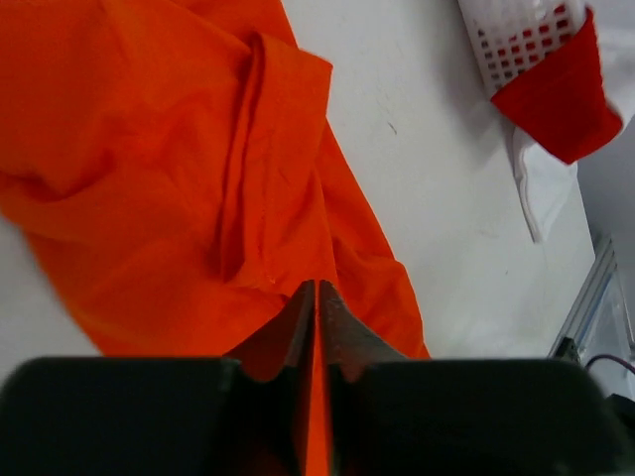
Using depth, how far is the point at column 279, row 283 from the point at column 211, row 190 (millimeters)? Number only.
68
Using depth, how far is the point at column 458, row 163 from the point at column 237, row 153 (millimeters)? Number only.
242
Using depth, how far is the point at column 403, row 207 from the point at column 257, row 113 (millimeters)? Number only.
161
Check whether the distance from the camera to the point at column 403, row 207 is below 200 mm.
No
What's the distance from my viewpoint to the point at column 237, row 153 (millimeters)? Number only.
216
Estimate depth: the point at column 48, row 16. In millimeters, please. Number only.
163
